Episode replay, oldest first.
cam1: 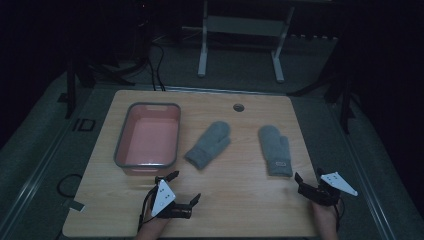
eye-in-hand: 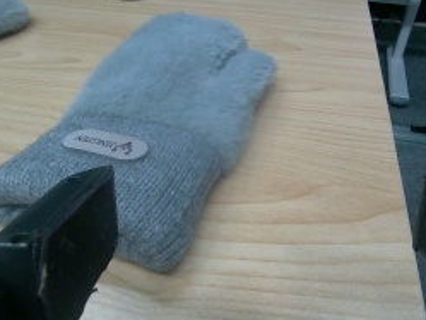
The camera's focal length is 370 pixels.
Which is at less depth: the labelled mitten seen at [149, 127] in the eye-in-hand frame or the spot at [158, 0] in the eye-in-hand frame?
labelled mitten seen at [149, 127] in the eye-in-hand frame
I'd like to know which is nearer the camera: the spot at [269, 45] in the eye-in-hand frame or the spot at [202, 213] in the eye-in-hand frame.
spot at [202, 213] in the eye-in-hand frame
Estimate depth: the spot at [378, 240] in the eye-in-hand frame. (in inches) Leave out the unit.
6.1
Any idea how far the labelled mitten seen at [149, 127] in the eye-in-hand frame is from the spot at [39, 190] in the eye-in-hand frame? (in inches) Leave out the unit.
2.1
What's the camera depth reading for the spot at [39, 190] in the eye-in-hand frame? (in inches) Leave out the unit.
5.4
